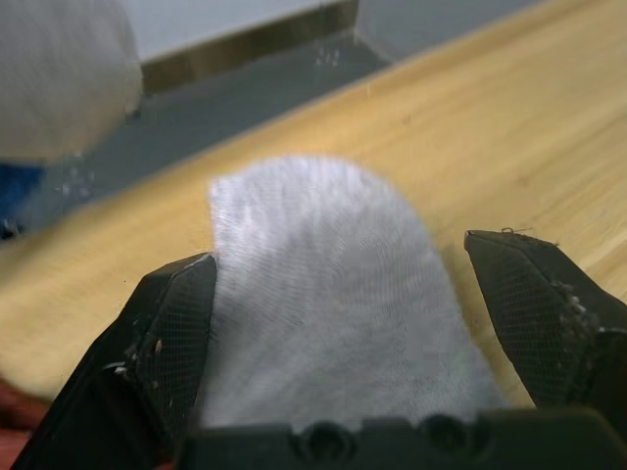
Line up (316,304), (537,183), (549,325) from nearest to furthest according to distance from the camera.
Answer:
(549,325), (316,304), (537,183)

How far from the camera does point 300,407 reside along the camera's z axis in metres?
0.085

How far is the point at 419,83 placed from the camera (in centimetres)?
16.0

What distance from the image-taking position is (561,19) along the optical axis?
6.78 inches

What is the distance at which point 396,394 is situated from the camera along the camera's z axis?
0.281 feet

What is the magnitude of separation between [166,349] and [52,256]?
0.079 metres

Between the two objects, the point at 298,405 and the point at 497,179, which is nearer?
the point at 298,405

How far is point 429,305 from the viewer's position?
95mm

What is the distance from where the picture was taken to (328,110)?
0.499 feet

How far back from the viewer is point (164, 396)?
0.068 meters

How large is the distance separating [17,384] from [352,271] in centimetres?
9.9

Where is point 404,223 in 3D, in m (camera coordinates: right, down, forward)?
(0.026, -0.002, 0.111)

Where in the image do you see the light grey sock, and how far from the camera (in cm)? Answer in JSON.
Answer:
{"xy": [333, 294], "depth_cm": 9.5}

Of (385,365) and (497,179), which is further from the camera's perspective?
(497,179)

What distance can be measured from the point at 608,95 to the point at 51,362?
22.1 centimetres

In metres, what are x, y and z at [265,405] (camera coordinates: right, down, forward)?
(-0.011, 0.039, 0.086)

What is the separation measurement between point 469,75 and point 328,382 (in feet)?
0.457

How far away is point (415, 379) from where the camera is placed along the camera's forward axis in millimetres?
87
